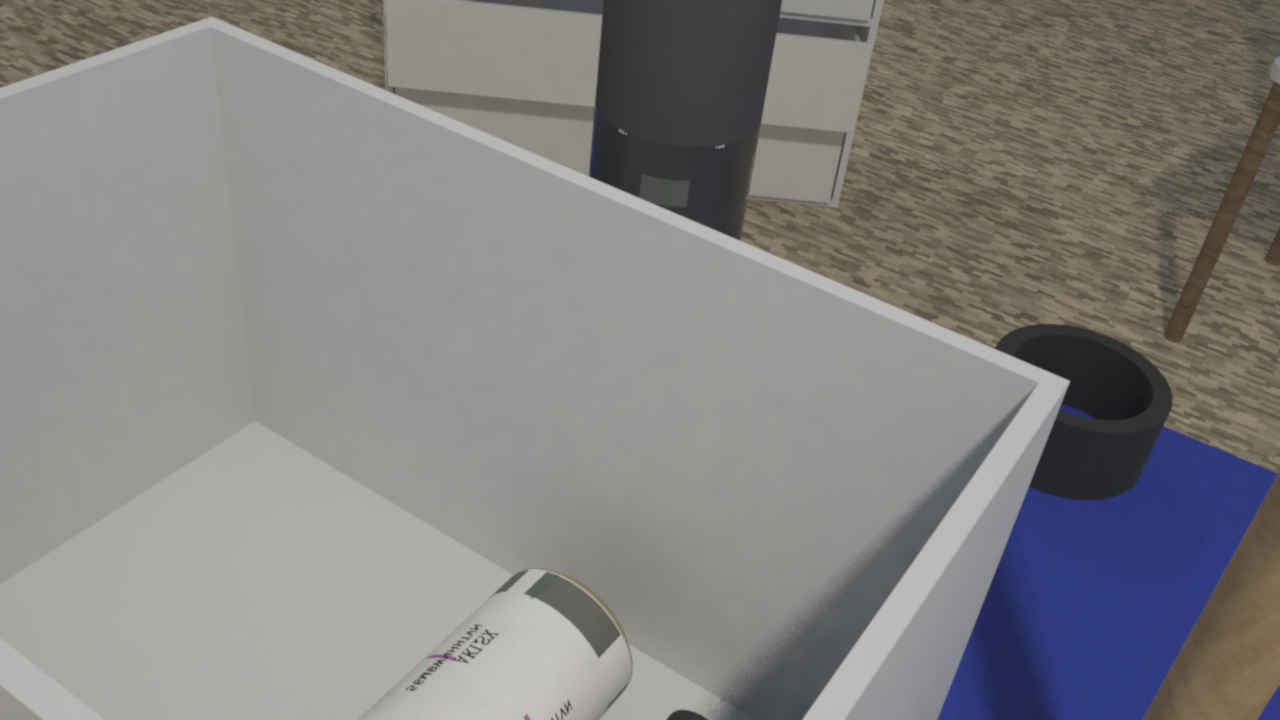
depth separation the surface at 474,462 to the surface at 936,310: 140 cm.
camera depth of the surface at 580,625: 49 cm.
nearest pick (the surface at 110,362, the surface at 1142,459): The surface at 110,362.
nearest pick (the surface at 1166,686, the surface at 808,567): The surface at 1166,686.
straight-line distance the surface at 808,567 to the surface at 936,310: 155 cm.
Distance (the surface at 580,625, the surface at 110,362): 24 cm.
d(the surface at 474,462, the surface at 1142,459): 36 cm.
